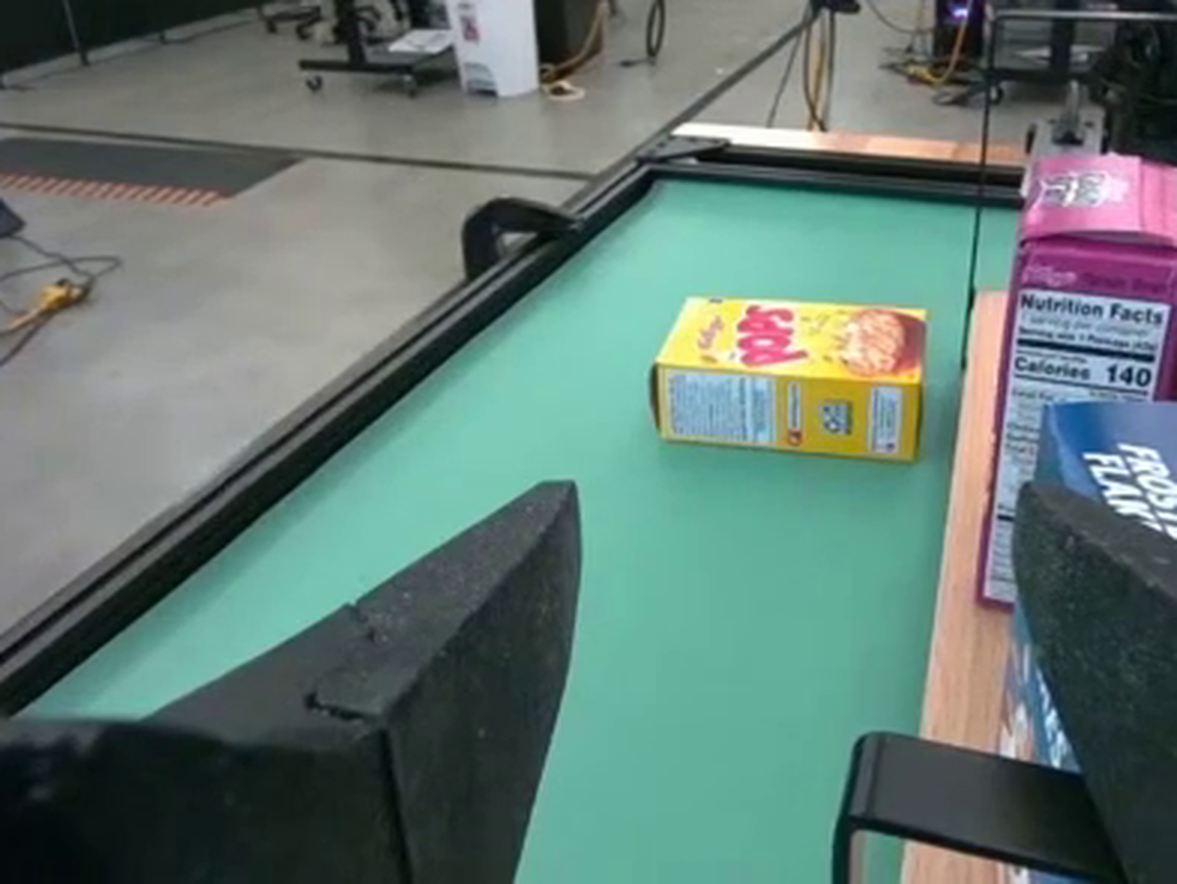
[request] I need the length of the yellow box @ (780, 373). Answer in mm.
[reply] about 119 millimeters
